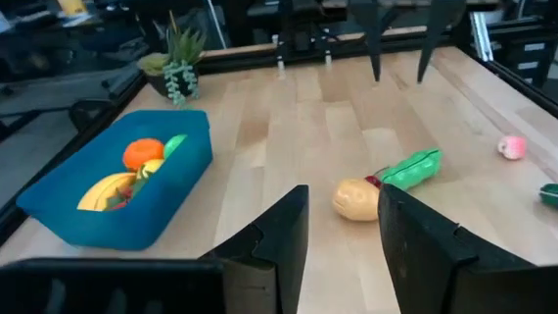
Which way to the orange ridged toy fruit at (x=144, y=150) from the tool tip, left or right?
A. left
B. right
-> A.
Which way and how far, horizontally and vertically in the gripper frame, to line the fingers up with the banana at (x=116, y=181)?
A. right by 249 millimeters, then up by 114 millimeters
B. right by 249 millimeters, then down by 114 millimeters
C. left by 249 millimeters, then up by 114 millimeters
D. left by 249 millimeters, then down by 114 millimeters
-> D.
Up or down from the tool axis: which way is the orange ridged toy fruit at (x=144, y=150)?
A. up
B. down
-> B.
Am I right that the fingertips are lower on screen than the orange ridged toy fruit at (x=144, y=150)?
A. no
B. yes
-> B.
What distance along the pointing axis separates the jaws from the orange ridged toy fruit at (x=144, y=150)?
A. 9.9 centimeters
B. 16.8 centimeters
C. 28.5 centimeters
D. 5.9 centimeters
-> C.
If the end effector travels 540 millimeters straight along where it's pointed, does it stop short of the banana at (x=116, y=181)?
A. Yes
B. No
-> B.
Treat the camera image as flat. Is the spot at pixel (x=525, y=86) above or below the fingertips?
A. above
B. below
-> A.
